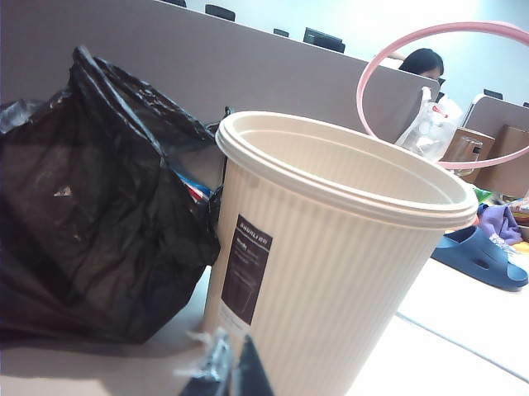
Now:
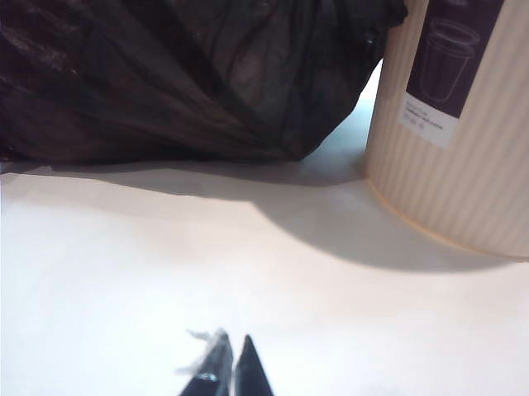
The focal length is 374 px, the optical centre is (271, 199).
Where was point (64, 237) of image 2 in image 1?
out of view
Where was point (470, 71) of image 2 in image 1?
[253, 300]
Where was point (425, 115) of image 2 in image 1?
[232, 318]
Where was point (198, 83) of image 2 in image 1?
[59, 297]
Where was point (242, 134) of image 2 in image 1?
[94, 328]
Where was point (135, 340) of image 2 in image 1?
out of view
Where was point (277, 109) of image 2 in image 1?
[124, 313]
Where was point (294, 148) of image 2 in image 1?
[139, 336]
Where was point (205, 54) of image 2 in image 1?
[67, 278]
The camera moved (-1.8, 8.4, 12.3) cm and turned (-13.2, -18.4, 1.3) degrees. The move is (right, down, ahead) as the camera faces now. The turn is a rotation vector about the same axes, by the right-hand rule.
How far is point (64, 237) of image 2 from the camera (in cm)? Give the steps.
In image 1: out of view, so can't triangulate
Depth ≈ 26.8 cm
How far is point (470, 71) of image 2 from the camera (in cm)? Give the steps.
In image 1: (253, 300)
Lens distortion: small
Corrected for the turn = (253, 300) rotated by (13.2, 18.4, -1.3) degrees = (376, 212)
Shift in y = 212 - 71 = 141 px
Pixels from centre = 212 - 199 = 13 px
Depth = (focal length × move down - pixels from centre × move ahead) / shift = (374 × 8.4 - 13 × 12.3) / 141 = (3141.6 - 159.9) / 141 = 2981.7 / 141 = 21.1 cm
